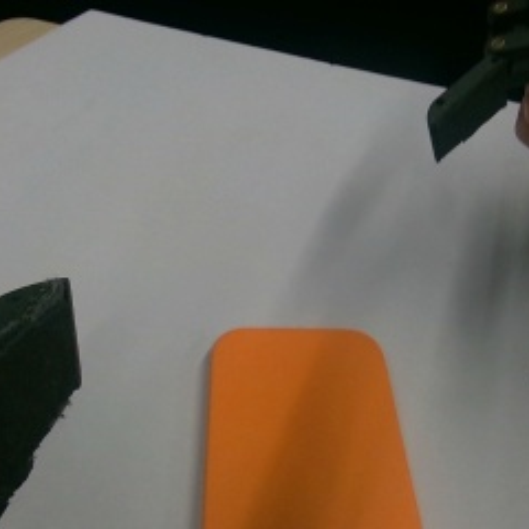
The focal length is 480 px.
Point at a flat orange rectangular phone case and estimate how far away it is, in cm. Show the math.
Location: (307, 424)
Edge pixels: (206, 428), (400, 428)
Size in the image = 400 − 206 = 194 px
True size ≈ 7.5 cm
Distance = focal length × true size / size in the image = 480 × 7.5 / 194 = 18.6 cm
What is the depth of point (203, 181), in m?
0.297
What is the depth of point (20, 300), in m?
0.078
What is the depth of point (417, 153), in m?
0.331
